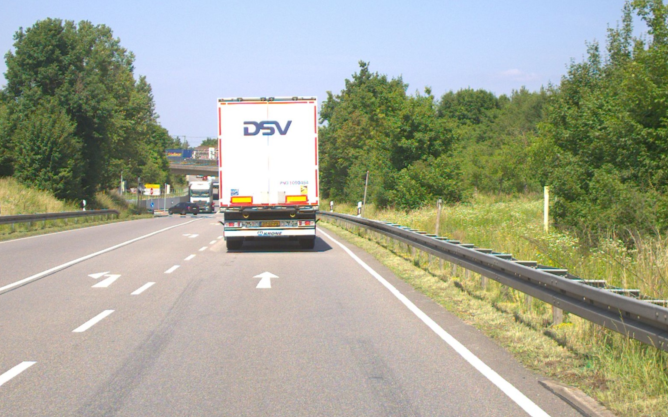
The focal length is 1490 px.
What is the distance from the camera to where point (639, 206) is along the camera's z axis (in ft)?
86.1

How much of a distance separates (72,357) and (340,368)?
8.56ft

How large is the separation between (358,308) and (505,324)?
3.09 m

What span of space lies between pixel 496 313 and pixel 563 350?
4.30 m

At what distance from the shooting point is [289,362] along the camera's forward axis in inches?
522

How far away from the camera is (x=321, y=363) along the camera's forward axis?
13.3 meters

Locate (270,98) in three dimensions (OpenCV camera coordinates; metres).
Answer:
(-1.59, -2.74, 37.29)

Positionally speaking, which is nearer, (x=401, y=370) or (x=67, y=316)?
(x=401, y=370)

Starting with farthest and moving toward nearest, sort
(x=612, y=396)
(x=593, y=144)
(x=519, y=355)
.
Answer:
(x=593, y=144)
(x=519, y=355)
(x=612, y=396)

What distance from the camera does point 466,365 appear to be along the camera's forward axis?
13169 mm

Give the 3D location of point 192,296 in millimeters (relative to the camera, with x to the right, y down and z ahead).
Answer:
(-2052, 1266, 21557)

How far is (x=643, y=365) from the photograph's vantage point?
10.5 metres

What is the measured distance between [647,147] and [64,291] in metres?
11.9

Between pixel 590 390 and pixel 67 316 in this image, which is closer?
pixel 590 390

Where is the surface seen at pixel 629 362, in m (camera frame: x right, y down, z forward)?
(2.31, 1.20, 11.69)

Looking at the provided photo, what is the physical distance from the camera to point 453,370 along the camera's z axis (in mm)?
12774

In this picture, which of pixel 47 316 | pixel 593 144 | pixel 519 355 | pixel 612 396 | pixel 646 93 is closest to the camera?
pixel 612 396

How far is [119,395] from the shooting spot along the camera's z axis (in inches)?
436

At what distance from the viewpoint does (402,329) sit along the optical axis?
16.7 m

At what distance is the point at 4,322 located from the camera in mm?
16971

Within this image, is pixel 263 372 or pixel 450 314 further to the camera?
pixel 450 314

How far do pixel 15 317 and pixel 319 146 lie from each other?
2015cm

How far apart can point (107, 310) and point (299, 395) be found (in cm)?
793
